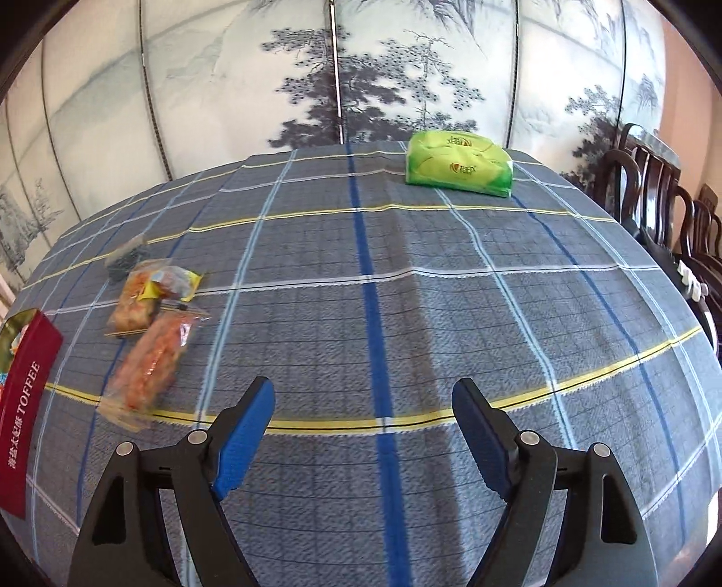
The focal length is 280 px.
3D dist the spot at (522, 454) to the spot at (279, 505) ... 10.8cm.
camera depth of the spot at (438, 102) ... 54.3cm.
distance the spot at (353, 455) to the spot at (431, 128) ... 73.8cm.
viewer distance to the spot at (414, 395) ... 14.0cm.
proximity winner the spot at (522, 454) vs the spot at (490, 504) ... The spot at (522, 454).
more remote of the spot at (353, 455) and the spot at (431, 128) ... The spot at (431, 128).
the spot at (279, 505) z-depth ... 10.2cm.
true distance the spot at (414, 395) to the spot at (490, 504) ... 7.2cm.
